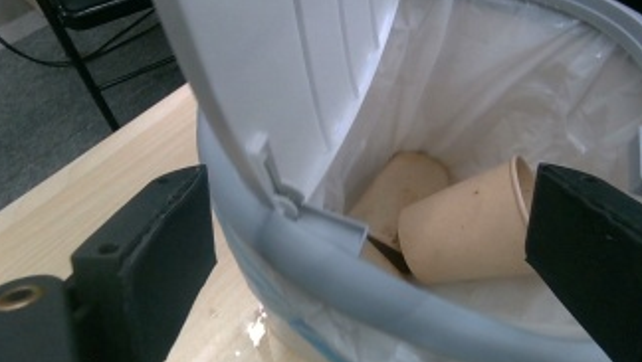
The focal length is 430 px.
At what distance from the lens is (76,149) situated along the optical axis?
1.15 metres

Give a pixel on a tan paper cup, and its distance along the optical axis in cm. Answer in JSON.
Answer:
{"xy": [464, 230], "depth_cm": 25.5}

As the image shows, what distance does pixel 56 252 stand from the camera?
14.59 inches

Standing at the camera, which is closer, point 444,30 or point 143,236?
point 143,236

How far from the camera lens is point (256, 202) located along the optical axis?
134 mm

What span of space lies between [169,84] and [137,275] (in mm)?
1333

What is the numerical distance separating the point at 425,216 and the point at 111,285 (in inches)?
9.36

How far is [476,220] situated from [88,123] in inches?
47.80

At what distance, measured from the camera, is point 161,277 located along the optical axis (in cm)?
7.3

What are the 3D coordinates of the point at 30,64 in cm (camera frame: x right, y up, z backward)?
(-86.8, 35.0, -128.1)

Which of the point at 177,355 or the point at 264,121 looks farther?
the point at 177,355

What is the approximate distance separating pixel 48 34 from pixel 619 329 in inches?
64.03

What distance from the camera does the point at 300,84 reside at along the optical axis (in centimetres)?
14.5

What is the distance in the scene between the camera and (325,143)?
173 millimetres

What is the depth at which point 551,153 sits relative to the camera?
27.1cm

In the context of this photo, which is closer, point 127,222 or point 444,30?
point 127,222

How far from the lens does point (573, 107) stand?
242mm

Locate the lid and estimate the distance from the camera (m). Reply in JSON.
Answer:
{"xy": [288, 44], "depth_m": 0.126}

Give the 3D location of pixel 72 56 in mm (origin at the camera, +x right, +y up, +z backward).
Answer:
(-558, 281, -961)
